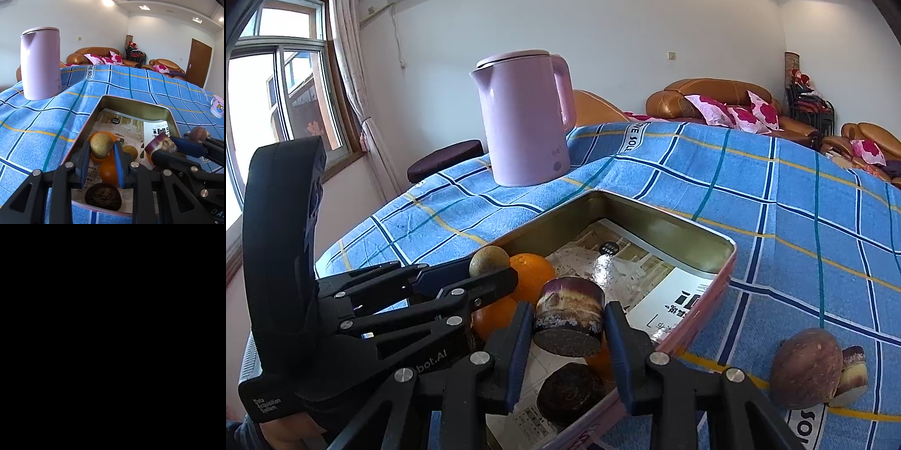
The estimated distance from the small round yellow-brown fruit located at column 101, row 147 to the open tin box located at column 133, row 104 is 146 millimetres.
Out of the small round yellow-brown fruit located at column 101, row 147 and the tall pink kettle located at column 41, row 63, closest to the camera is the small round yellow-brown fruit.
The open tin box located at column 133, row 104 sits 227 millimetres from the camera.
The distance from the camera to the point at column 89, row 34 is 2313 millimetres.
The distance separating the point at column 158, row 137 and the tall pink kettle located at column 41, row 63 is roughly 308 millimetres.
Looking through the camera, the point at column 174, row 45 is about 2995 millimetres away.
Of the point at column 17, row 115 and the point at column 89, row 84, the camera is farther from the point at column 89, row 84.
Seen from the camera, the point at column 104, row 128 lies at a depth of 207 millimetres.
